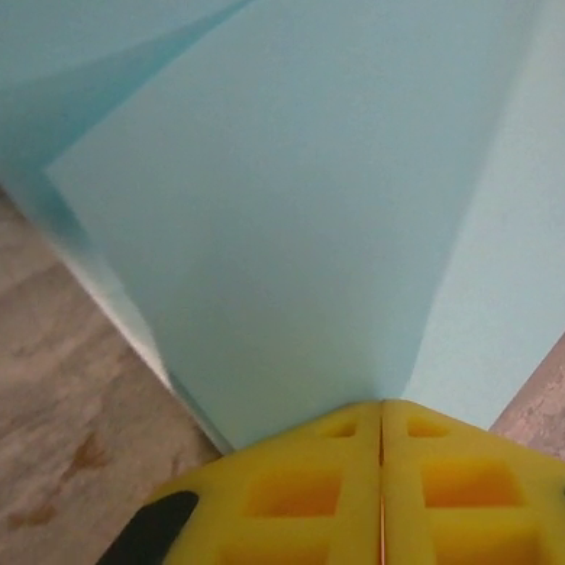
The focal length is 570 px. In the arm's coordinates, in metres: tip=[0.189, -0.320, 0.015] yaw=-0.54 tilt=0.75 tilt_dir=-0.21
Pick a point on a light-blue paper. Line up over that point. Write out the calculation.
Light-blue paper: at (283, 105)
Spot straight below the gripper: (367, 425)
Gap right in the image: about -0.014 m
Gap up in the image: about 0.053 m
Image right, in the arm's axes = (cos(yaw), sin(yaw)) = (cos(-0.54), sin(-0.54)) = (0.858, -0.514)
Image up, in the arm's axes = (-sin(yaw), cos(yaw)) = (0.514, 0.858)
Move = gap right * image right + gap up * image up = -0.014 * (0.858, -0.514) + 0.053 * (0.514, 0.858) = (0.015, 0.053) m
Target = tip + move = (0.189, -0.320) + (0.015, 0.053) = (0.204, -0.267) m
Distance to move = sqrt(0.015^2 + 0.053^2) = 0.055 m
Lined up before moving (within 0.02 m)? 0.055 >= 0.02, so no
